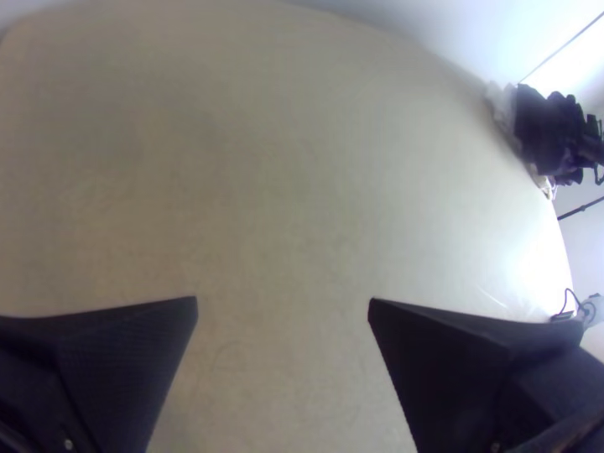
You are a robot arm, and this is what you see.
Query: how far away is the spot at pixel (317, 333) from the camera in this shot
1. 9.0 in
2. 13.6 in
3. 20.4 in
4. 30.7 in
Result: 1.
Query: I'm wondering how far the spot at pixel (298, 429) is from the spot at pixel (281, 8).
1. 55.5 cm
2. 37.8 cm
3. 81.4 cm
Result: 1.
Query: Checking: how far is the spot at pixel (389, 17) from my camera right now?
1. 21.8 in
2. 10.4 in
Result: 1.
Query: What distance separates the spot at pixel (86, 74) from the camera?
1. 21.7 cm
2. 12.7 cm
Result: 1.
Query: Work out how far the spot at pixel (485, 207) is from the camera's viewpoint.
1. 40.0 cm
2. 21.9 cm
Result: 1.
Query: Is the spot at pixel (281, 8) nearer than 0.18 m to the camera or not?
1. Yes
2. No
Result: 2.
